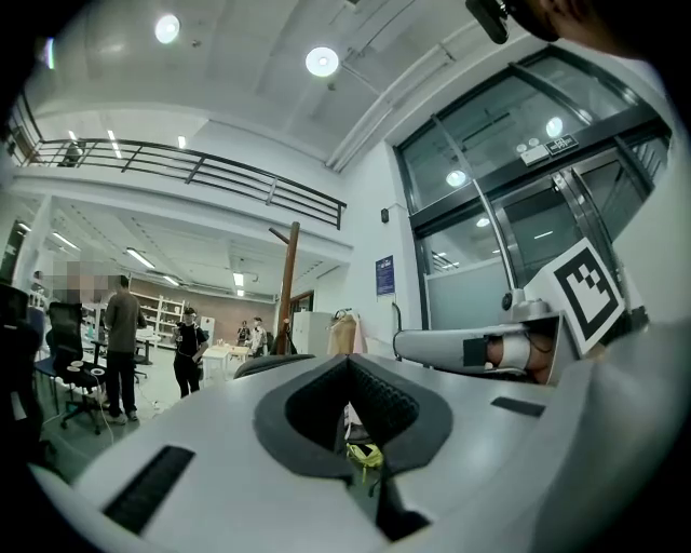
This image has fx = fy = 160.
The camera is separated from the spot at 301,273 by 4.19 m.
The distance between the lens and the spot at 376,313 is 1.40 m.
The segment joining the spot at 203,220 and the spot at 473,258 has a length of 3.14 m.
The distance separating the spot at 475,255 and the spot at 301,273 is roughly 3.73 m.
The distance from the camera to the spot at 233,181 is 2.03 m.
